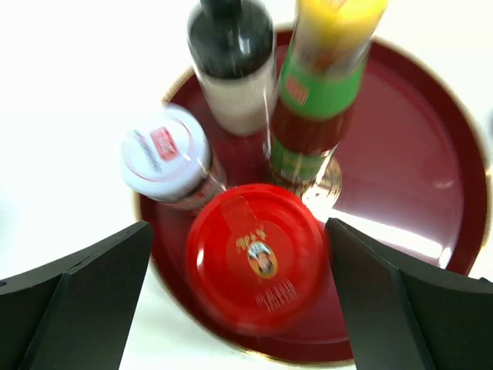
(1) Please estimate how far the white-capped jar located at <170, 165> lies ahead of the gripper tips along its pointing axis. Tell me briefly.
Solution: Looks like 60 mm.
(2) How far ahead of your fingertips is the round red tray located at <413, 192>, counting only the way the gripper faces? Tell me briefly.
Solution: Roughly 93 mm ahead of the tips.
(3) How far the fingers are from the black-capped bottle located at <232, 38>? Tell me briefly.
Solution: 123 mm, roughly.
